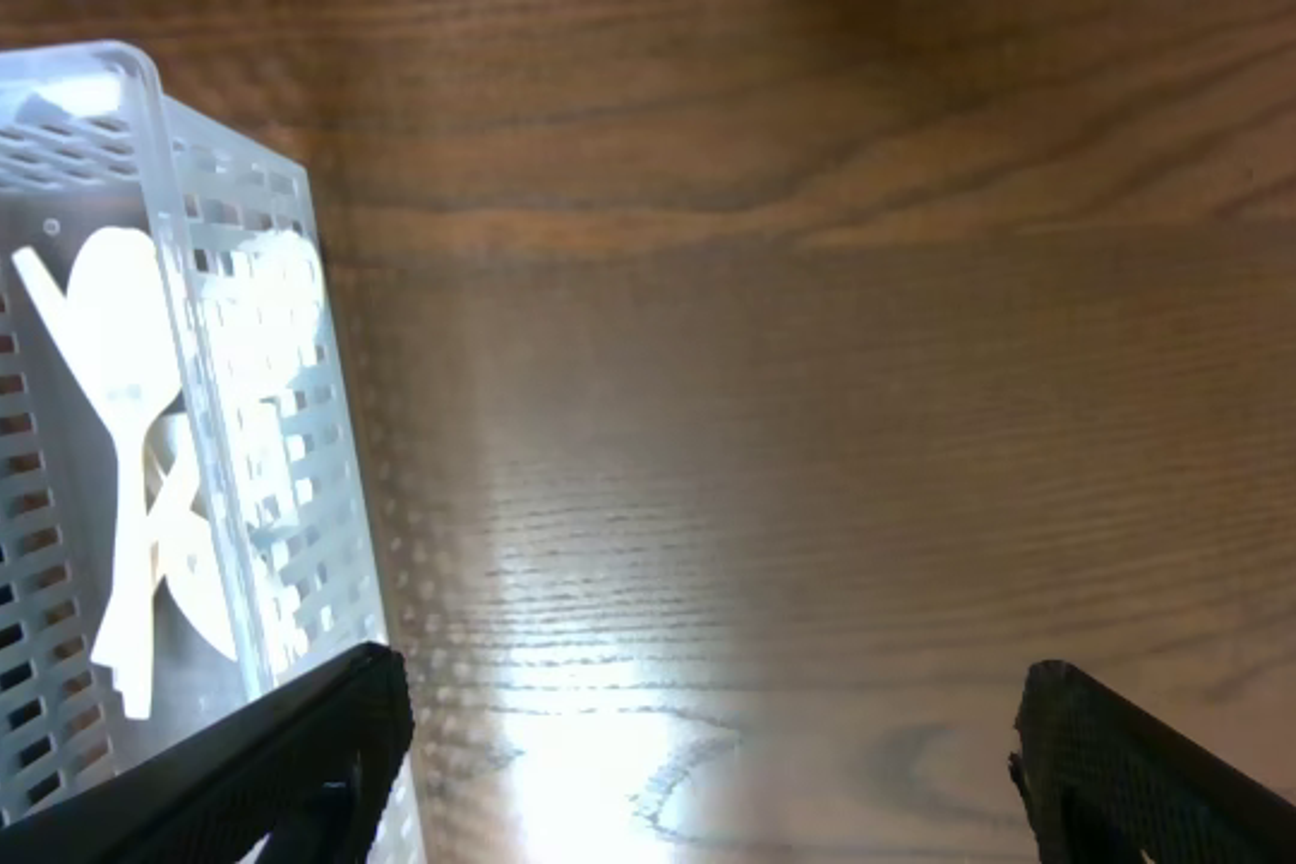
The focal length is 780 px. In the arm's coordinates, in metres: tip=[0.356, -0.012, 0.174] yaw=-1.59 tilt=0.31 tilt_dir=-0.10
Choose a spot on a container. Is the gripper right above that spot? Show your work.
Container: pixel (82, 154)
Spot straight below the gripper: (698, 464)
Gap right in the image ≈ -0.178 m
Gap up in the image ≈ 0.097 m
Image right, in the arm's axes = (cos(yaw), sin(yaw)) = (cos(-1.59), sin(-1.59)) = (-0.019, -1.000)
Image up, in the arm's axes = (-sin(yaw), cos(yaw)) = (1.000, -0.019)
Move = gap right × image right + gap up × image up = -0.178 × (-0.019, -1.000) + 0.097 × (1.000, -0.019) = (0.100, 0.176) m
Goal = tip + move = (0.356, -0.012) + (0.100, 0.176) = (0.456, 0.164) m
Distance to move = √(0.100² + 0.176²) = 0.202 m
Lined up (within 0.02 m)? 0.202 ≥ 0.02, so no
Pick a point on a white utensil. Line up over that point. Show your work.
White utensil: pixel (104, 320)
Spot straight below the gripper: (698, 464)
Gap right in the image ≈ -0.193 m
Gap up in the image ≈ 0.050 m
Image right, in the arm's axes = (cos(yaw), sin(yaw)) = (cos(-1.59), sin(-1.59)) = (-0.019, -1.000)
Image up, in the arm's axes = (-sin(yaw), cos(yaw)) = (1.000, -0.019)
Move = gap right × image right + gap up × image up = -0.193 × (-0.019, -1.000) + 0.050 × (1.000, -0.019) = (0.054, 0.192) m
Goal = tip + move = (0.356, -0.012) + (0.054, 0.192) = (0.410, 0.180) m
Distance to move = √(0.054² + 0.192²) = 0.199 m
Lined up already (within 0.02 m)? 0.199 ≥ 0.02, so no
